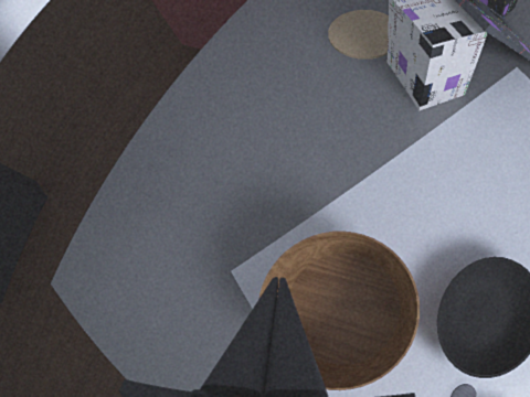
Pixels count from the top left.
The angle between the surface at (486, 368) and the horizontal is 56°.
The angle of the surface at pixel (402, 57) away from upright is 0°.
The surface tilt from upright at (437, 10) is 90°.
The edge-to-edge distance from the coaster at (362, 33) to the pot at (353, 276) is 9.3 in.
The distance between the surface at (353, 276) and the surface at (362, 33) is 12.0 in.
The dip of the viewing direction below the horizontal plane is 65°.
